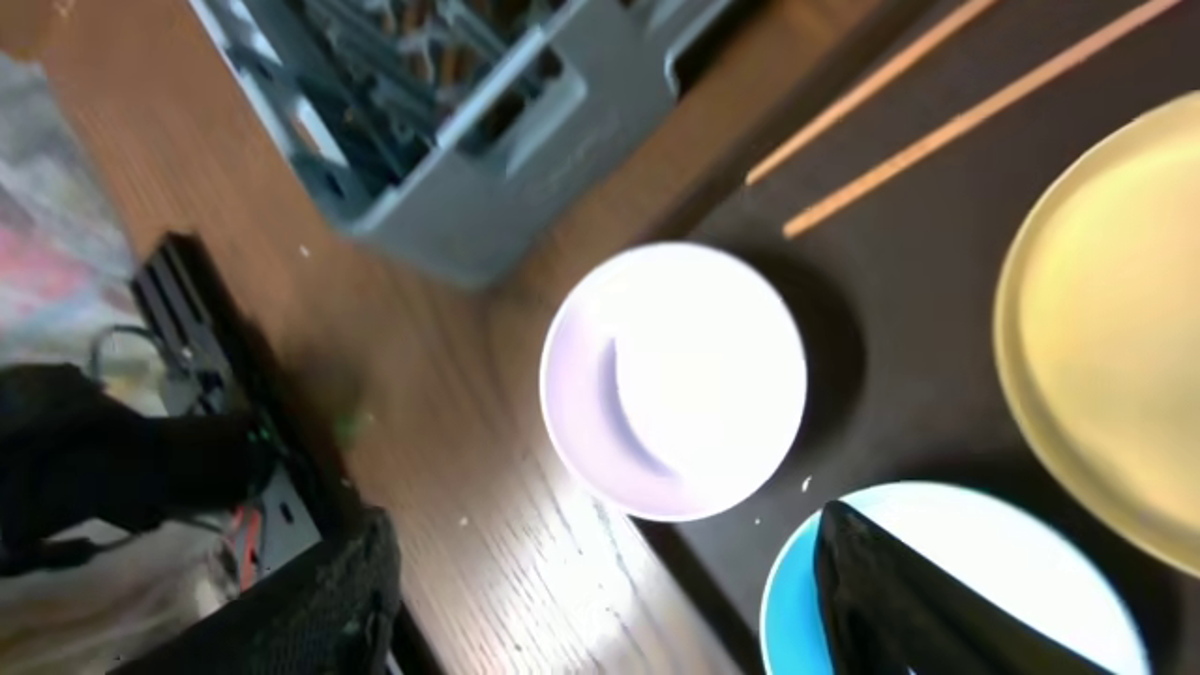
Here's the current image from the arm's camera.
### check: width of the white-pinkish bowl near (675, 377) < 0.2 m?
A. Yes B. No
A

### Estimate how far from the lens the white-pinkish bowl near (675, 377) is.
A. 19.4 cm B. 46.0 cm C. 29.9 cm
C

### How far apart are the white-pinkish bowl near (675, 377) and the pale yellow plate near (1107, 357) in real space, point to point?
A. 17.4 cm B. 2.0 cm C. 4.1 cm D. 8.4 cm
A

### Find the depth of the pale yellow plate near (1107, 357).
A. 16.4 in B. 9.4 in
B

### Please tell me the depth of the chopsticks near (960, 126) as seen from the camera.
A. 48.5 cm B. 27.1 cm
B

